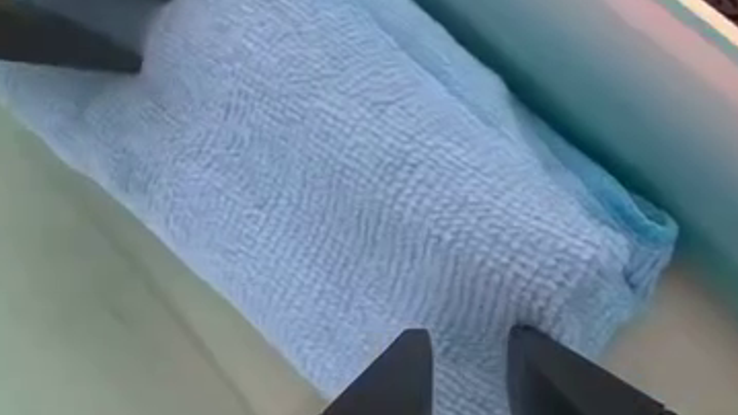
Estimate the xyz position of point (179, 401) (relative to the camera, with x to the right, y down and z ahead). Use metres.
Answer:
(-0.045, 0.046, 0.158)

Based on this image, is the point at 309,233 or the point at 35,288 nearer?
the point at 309,233

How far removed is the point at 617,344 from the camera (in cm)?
13.6

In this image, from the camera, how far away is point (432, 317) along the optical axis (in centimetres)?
12.4

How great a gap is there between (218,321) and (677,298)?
0.341ft

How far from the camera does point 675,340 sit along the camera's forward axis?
134 mm

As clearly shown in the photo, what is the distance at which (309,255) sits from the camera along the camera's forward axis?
138 mm

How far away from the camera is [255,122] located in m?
0.145

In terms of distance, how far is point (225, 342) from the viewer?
0.159 m

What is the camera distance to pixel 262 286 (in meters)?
0.143

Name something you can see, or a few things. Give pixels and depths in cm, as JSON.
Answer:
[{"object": "blue towel", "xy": [344, 173], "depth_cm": 13.5}]

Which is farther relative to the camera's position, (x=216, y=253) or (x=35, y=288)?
(x=35, y=288)

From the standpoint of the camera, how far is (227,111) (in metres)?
0.149

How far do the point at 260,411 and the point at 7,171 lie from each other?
0.100 metres

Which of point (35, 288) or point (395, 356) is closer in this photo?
point (395, 356)

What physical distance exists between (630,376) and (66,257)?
140 mm

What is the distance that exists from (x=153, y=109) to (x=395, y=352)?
9.3cm

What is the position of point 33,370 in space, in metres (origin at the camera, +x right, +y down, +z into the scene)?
(-0.084, 0.041, 0.170)
